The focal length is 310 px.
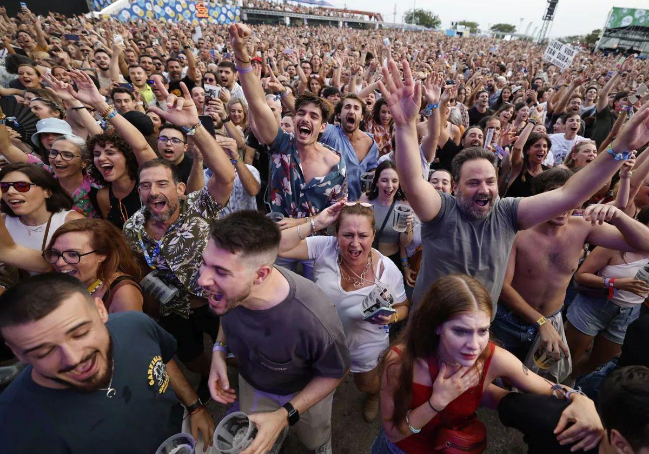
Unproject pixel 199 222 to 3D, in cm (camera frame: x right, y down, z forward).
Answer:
(-93, -3, 233)

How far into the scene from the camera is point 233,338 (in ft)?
5.70

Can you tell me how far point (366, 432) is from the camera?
2.58m

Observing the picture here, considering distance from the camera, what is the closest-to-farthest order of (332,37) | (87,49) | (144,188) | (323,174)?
(144,188) < (323,174) < (87,49) < (332,37)

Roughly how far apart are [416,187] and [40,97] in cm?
538

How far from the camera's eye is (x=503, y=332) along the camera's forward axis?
8.64ft

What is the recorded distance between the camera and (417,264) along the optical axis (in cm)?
324

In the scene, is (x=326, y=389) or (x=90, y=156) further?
(x=90, y=156)

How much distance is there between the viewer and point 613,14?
35156mm

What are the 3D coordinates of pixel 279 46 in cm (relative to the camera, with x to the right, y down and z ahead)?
(-217, -881, 1517)

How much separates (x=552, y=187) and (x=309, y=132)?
6.87 ft

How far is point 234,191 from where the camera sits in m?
3.07

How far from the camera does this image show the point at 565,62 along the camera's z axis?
846 cm

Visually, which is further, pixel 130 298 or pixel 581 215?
pixel 581 215

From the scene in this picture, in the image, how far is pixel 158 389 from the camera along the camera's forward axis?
1.54 metres

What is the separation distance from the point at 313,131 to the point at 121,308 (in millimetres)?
2027

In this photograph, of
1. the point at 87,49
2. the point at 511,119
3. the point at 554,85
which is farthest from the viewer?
the point at 554,85

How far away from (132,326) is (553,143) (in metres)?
6.34

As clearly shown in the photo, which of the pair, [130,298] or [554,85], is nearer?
[130,298]

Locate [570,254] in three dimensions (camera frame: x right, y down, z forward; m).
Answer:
(1.83, 0.20, 2.32)

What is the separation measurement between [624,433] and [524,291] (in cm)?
145

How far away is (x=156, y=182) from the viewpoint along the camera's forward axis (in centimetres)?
220

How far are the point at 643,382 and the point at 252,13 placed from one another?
46400mm
